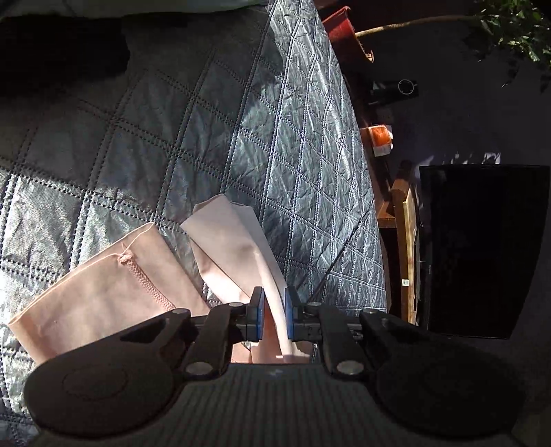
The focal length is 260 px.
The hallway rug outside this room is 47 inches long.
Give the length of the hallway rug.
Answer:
The hallway rug is 47 inches long.
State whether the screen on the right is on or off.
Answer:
It looks off.
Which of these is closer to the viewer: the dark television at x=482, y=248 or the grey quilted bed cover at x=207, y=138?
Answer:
the grey quilted bed cover
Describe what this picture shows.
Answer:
A black gripper is over a pale pink piece of fabric lying on a grey quilted cover, with a dark screen and a leafy green plant off to the right.
